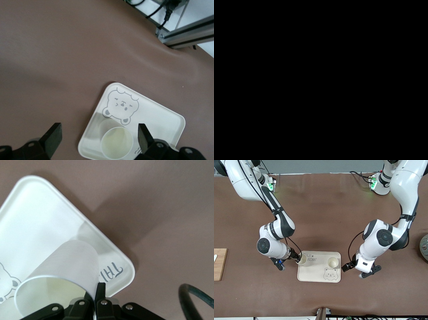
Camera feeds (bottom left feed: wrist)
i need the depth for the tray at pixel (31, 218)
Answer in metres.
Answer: About 0.233 metres
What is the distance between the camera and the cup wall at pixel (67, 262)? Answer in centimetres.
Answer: About 14.7 centimetres
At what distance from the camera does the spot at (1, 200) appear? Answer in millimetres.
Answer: About 230 millimetres
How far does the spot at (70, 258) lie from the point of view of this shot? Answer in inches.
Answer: About 6.2 inches
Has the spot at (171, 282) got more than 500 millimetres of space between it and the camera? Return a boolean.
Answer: False
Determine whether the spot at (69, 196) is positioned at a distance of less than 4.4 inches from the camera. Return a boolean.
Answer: False
